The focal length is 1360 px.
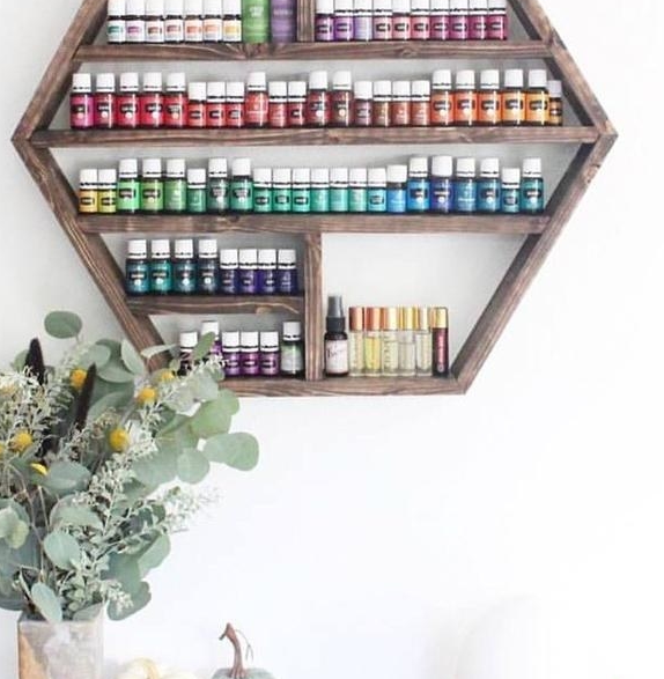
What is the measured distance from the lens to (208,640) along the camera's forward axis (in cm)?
221

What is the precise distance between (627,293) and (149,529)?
0.83 metres

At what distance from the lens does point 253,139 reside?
2.03 m

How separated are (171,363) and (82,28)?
0.52 m

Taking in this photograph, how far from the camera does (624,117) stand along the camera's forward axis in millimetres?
2119

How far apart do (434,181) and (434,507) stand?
0.53m

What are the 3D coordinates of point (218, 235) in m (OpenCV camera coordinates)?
(-0.18, -0.16, 2.13)

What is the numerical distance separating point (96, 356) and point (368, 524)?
0.54 m

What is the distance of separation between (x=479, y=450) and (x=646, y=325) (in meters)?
0.33

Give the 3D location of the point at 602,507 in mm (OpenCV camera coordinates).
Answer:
(433, 269, 2193)

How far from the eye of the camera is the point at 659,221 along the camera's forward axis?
84.3 inches

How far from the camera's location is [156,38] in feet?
6.68

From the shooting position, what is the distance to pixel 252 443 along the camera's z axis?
1.93 meters

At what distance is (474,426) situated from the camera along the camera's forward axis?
2179 mm

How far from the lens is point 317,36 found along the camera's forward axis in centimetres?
203

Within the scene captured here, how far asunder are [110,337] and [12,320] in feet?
0.52

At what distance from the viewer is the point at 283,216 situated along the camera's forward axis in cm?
205

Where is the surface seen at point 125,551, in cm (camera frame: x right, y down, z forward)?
(-30, 30, 195)
